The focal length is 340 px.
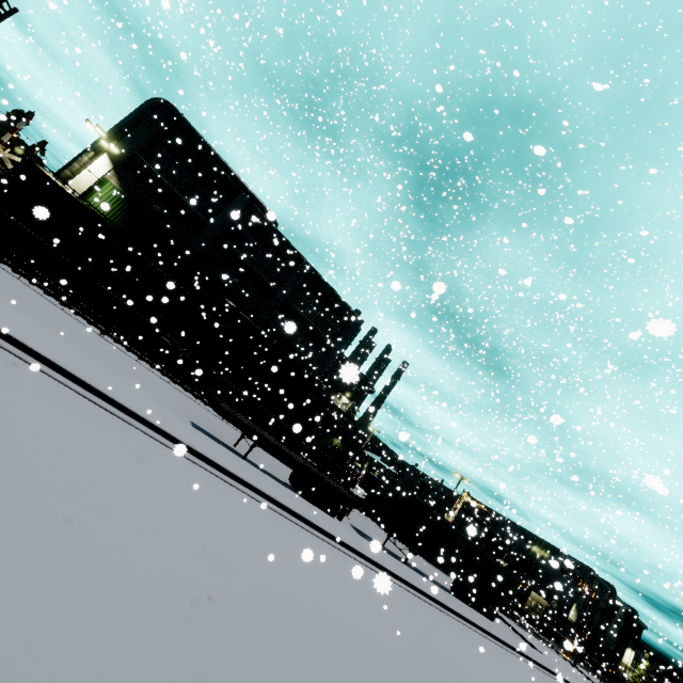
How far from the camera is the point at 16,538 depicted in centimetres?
394

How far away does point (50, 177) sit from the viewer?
19.8 meters

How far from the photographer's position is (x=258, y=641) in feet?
17.3

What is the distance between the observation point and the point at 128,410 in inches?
398

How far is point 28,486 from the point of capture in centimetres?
482

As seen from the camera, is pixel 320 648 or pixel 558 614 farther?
pixel 558 614

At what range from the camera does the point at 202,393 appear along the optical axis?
77.6 feet

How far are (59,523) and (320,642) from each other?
5.10 metres

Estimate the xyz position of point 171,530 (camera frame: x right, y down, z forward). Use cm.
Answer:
(-317, 352, 635)

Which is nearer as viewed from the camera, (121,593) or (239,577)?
(121,593)

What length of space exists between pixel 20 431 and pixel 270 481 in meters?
10.1

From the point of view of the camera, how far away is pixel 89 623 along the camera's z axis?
3.63m

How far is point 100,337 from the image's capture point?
17.7 meters

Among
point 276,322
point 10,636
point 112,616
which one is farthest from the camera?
point 276,322

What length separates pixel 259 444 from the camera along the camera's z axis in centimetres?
1681

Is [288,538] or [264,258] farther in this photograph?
[264,258]

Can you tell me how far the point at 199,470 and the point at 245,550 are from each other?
3.56 meters

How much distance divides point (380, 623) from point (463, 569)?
1814 centimetres

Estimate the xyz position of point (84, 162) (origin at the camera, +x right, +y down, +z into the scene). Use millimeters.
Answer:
(-18871, -13143, 25109)

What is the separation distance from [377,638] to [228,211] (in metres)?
29.7

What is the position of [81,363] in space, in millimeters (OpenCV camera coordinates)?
(-8263, 696, 10859)

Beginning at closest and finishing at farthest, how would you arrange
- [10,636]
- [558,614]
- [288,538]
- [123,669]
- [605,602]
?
1. [10,636]
2. [123,669]
3. [288,538]
4. [558,614]
5. [605,602]

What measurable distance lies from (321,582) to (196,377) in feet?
62.0
